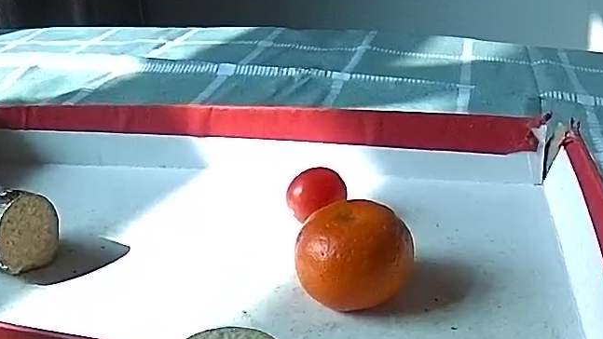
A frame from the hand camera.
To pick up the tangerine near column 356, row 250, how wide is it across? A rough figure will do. It measures about 43 mm.
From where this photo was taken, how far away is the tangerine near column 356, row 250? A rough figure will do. Roughly 240 mm from the viewpoint.
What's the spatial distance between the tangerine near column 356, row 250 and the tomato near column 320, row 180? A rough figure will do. The distance is about 66 mm.
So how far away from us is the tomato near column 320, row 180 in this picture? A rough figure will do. Roughly 301 mm from the viewpoint.
